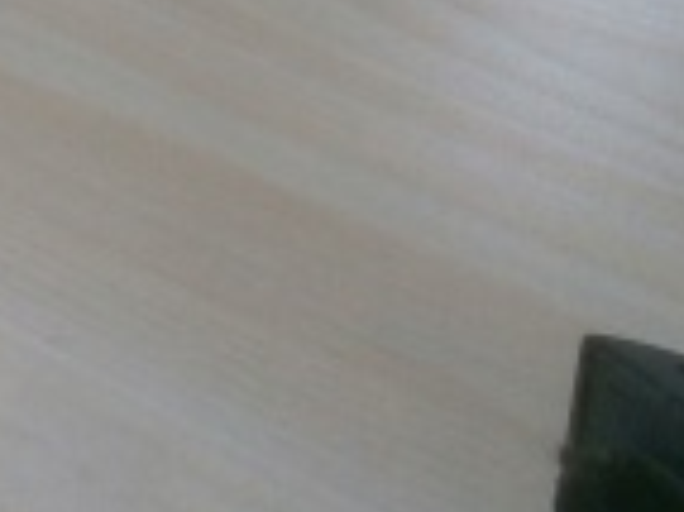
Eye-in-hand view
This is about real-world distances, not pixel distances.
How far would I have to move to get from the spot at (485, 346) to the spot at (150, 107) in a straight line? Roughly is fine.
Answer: roughly 8cm
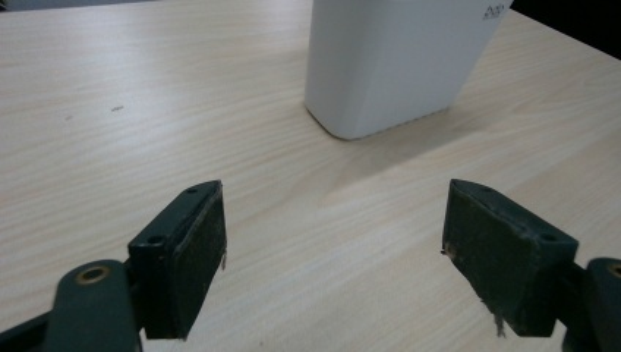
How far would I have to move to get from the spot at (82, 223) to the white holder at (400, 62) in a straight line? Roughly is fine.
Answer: roughly 22cm
